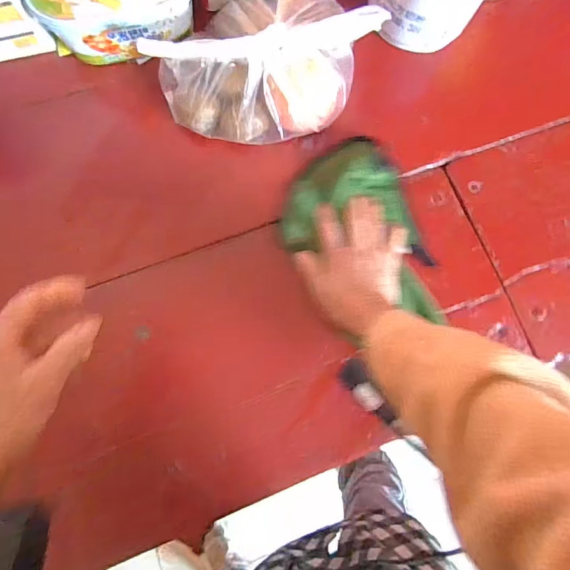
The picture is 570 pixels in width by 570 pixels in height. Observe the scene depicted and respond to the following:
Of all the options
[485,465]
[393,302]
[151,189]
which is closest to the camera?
[485,465]

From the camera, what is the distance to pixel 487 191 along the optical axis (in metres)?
0.53

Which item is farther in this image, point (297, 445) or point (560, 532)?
point (297, 445)

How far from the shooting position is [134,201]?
20.71 inches

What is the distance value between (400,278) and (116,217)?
13.35 inches

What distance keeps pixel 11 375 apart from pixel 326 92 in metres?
0.39

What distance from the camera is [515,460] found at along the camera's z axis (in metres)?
0.28

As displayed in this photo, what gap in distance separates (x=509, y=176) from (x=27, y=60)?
2.084 ft

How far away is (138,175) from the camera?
52.4 cm

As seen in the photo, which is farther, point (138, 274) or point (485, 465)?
point (138, 274)

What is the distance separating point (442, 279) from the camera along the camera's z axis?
1.656ft

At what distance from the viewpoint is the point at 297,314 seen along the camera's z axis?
509mm

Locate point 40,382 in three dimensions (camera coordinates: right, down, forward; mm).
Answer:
(-161, 61, 308)

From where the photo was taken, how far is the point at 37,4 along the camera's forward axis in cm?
45.2

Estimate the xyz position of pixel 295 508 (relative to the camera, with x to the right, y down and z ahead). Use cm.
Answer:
(2.7, 51.2, 111.9)

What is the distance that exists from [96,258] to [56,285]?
19.6cm

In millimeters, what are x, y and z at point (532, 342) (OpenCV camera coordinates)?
(284, 62, 507)

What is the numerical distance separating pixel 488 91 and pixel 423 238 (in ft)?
1.26

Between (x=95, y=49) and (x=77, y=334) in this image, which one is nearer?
(x=77, y=334)

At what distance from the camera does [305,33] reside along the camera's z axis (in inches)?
18.21

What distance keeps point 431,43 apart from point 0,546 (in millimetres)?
616

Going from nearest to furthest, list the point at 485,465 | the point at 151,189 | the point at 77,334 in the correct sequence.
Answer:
the point at 485,465 < the point at 77,334 < the point at 151,189

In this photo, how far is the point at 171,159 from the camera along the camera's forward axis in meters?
0.53
